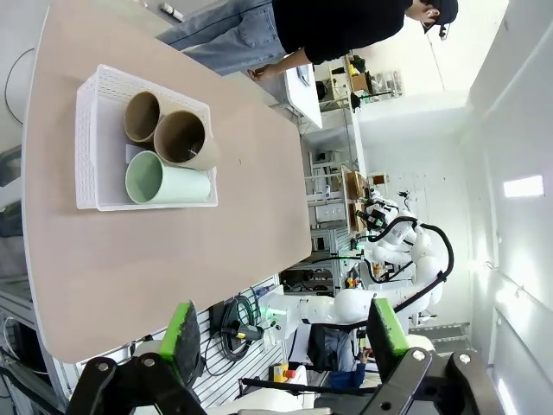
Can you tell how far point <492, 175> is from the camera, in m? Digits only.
3.37
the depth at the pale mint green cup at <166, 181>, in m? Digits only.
0.47
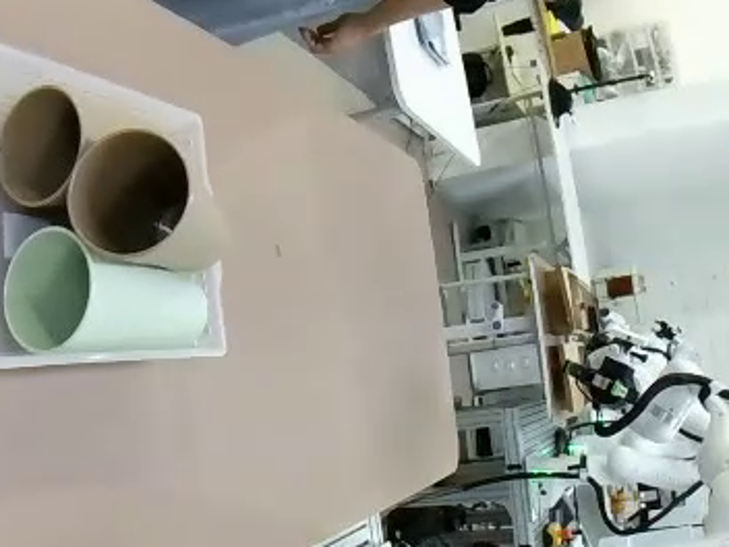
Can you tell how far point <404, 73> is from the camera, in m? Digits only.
1.55
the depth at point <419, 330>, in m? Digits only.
1.25
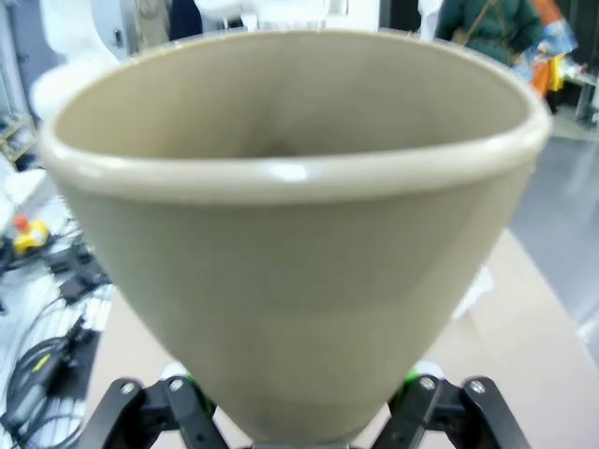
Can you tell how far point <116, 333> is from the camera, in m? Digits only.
0.36
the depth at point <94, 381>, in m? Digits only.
0.31
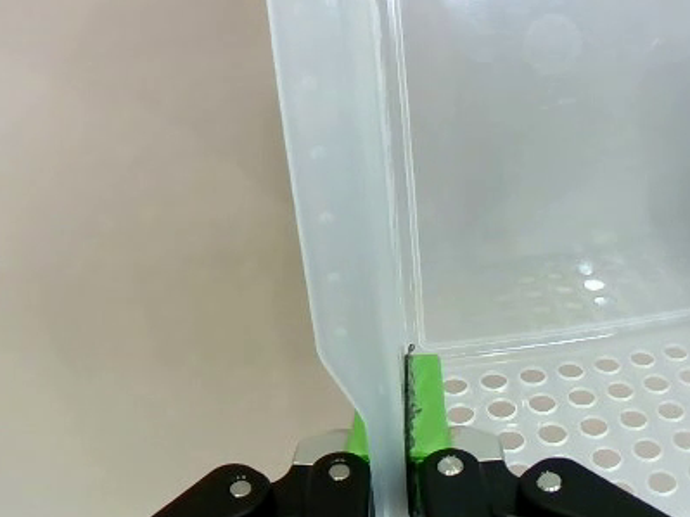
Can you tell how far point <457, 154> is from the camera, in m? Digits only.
0.19
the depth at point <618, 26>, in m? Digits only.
0.17
